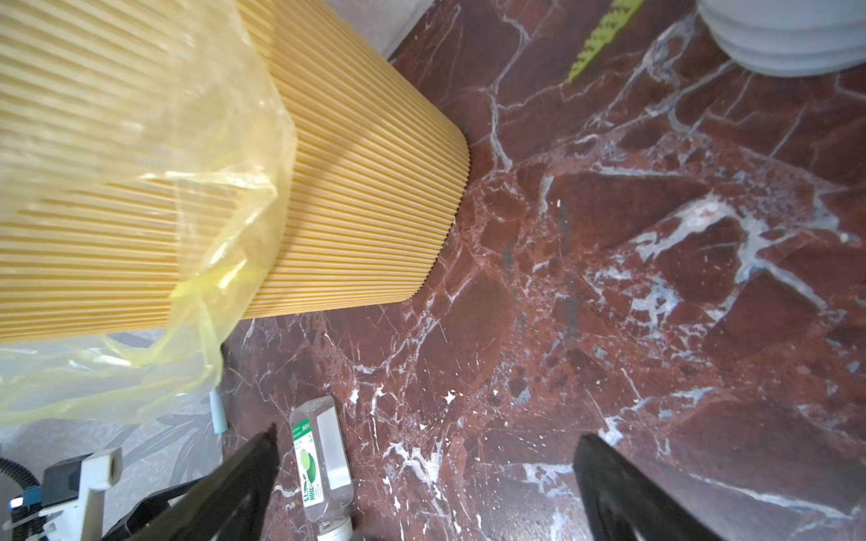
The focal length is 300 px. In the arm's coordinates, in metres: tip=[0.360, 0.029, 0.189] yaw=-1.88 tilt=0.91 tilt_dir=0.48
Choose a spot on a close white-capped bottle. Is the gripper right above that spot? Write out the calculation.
Close white-capped bottle: at (320, 453)
Going straight down, the gripper lands at: (580, 368)
Offset right in the picture: about -0.301 m
Offset up in the picture: about -0.125 m
Picture right, in the arm's axes = (cos(yaw), sin(yaw)) = (cos(-1.88), sin(-1.88)) = (-0.304, -0.953)
Picture up, in the arm's axes = (-sin(yaw), cos(yaw)) = (0.953, -0.304)
Move = offset right * picture right + offset up * picture up = -0.301 * (-0.304, -0.953) + (-0.125) * (0.953, -0.304) = (-0.028, 0.325) m
Target = tip + move = (0.360, 0.029) + (-0.028, 0.325) = (0.332, 0.354) m
Length of the move = sqrt((-0.028)^2 + 0.325^2) = 0.326 m
Lined up (within 0.02 m)? 0.326 >= 0.02, so no
